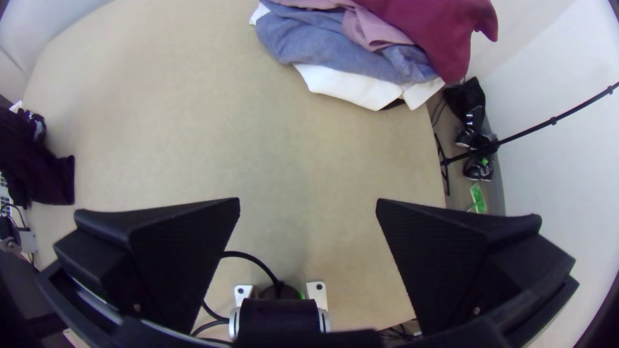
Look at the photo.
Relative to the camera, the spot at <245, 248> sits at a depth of 25 cm.
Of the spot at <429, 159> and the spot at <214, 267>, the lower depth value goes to the spot at <214, 267>.
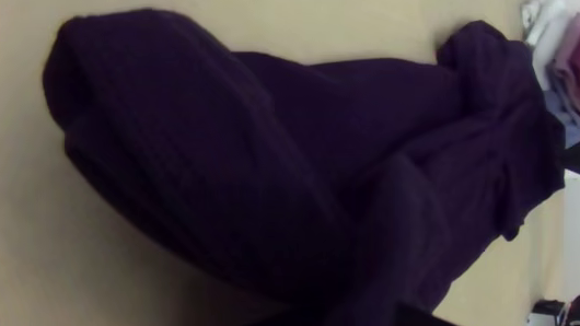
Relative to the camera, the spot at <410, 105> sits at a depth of 27 cm.
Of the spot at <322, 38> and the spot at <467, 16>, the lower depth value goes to the spot at <322, 38>.
